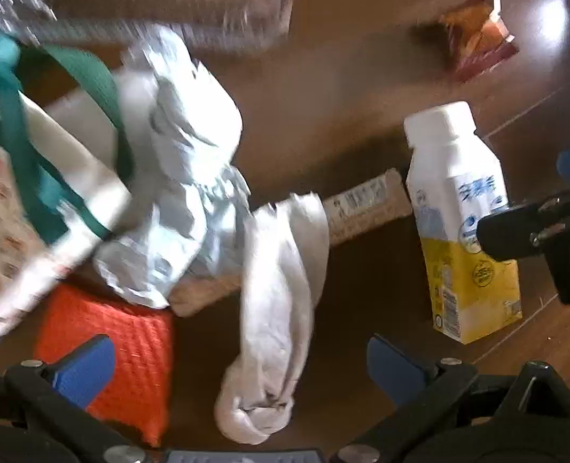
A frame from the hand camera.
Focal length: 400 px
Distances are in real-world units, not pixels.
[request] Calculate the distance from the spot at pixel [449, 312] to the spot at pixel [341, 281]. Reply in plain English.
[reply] 7.1 cm
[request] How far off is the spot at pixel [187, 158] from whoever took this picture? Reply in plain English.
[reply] The camera is 18.8 cm from the spot at pixel [187, 158].
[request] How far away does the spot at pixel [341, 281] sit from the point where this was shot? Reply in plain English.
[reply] The spot at pixel [341, 281] sits about 24.6 cm away.
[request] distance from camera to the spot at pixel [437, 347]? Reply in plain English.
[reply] Maybe 26.0 cm.
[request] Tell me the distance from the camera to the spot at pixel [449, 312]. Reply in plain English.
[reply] It's about 22.3 cm away.
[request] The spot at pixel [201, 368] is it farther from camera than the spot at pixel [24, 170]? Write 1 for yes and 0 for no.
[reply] 1
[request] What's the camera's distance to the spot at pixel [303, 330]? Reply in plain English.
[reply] Looks like 22.0 cm.
